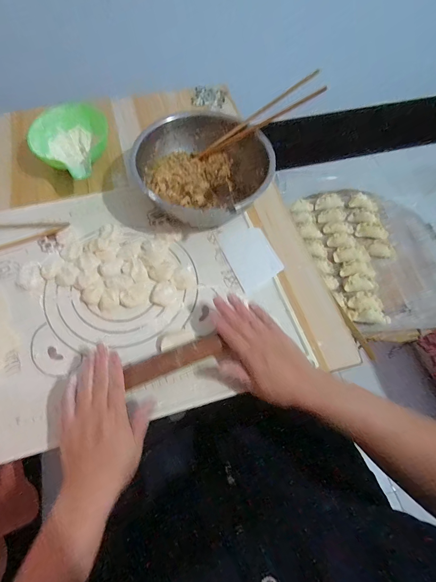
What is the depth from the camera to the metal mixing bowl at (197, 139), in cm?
52.8
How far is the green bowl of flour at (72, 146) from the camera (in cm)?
58.0
